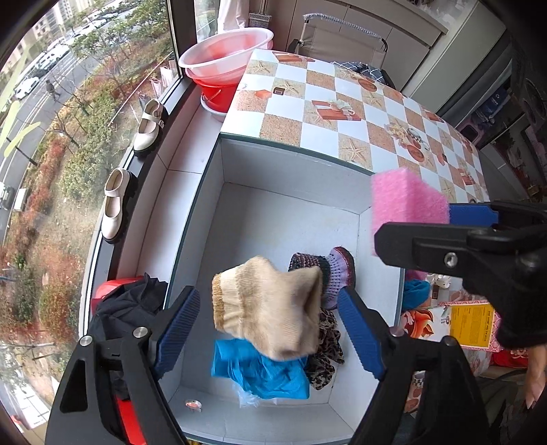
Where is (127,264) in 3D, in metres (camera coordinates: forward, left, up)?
(0.646, 0.521, -0.113)

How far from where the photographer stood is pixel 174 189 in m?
0.835

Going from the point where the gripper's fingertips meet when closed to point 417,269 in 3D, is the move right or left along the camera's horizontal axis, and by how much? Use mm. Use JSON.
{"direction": "right", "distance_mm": 60}

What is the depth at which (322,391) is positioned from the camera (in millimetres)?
214

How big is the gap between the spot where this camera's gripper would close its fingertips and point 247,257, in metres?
0.122

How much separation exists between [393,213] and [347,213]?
0.667 feet

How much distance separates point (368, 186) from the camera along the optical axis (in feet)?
0.700

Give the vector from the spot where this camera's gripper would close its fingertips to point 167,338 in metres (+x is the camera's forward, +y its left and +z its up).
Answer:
(-0.060, 0.041, -0.008)

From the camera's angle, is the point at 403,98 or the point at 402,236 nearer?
the point at 402,236

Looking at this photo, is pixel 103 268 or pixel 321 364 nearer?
pixel 321 364

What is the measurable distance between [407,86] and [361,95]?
1.205 metres

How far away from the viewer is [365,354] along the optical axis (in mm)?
71

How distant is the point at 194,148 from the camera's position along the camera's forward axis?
897 mm

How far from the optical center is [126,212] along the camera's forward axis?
58.8 cm

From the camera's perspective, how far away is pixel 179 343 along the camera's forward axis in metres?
0.081

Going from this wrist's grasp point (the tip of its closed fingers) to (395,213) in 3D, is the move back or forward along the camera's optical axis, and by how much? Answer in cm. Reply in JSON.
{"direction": "back", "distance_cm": 4.4}

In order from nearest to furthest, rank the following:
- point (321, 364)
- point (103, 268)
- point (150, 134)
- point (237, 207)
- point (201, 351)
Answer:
point (321, 364), point (201, 351), point (237, 207), point (103, 268), point (150, 134)

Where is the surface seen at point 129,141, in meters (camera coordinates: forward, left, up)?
(1.225, 1.048, 0.699)

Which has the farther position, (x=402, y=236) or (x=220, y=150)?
(x=220, y=150)

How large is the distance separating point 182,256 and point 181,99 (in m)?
0.943

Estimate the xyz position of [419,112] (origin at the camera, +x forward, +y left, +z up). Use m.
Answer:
(0.383, -0.410, 0.328)

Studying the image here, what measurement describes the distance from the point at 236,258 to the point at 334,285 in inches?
4.62

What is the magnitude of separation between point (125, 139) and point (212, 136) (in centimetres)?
88.7

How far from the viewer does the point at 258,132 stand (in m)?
0.300

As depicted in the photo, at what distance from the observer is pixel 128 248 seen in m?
0.642

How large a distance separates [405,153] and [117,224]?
0.803 metres

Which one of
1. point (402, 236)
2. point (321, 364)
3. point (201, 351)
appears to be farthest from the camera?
point (201, 351)
